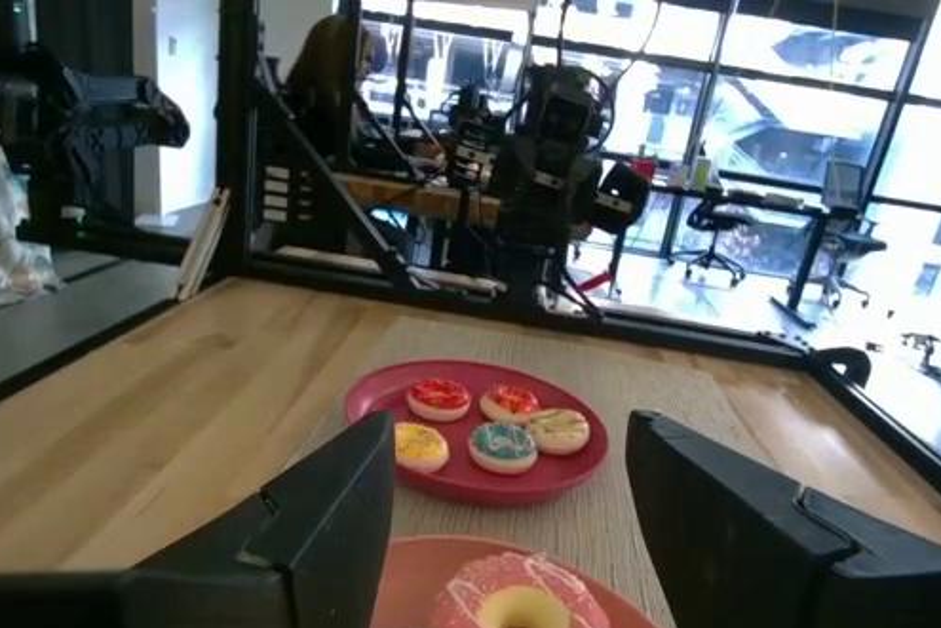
(1) the small donuts how wide
No need to be exact. Spell it out.
Solution: Five centimetres.
(2) Depth-wise, the small donuts or the pink donut: which comes first?
Solution: The pink donut.
